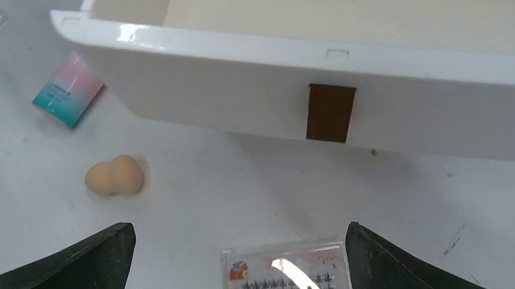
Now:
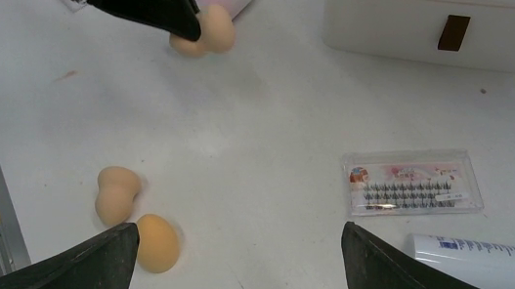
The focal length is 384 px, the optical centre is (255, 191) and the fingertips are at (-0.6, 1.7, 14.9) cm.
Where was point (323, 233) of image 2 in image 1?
out of view
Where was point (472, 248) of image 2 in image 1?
out of view
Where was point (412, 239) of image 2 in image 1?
out of view
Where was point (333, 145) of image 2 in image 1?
[215, 235]
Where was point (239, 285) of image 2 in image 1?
out of view
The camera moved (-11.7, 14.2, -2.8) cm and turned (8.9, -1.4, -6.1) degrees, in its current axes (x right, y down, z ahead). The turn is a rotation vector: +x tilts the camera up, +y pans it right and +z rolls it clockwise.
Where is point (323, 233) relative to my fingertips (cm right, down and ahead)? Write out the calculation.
In image 1: out of view, so can't triangulate
Depth by eye ≈ 34.5 cm
Right of the camera = (x − centre x) × depth / focal length = (323 − 255) × 34.5 / 384 = 6.1 cm
Down from the camera = (y − centre y) × depth / focal length = (233 − 191) × 34.5 / 384 = 3.8 cm
From the fingertips = (right, down, depth) − fingertips = (6.1, 3.8, 34.5) − (-0.6, 1.7, 14.9) = (6.7, 2.1, 19.6) cm
Between the fingers? no
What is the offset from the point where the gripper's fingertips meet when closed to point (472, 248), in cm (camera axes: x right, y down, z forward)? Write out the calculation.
In image 1: out of view, so can't triangulate
Depth by eye ≈ 28.6 cm
Right of the camera ≈ 16.4 cm
Down from the camera ≈ 4.3 cm
From the fingertips = (right, down, depth) − fingertips = (16.4, 4.3, 28.6) − (-0.6, 1.7, 14.9) = (17.0, 2.6, 13.7) cm
Between the fingers? no
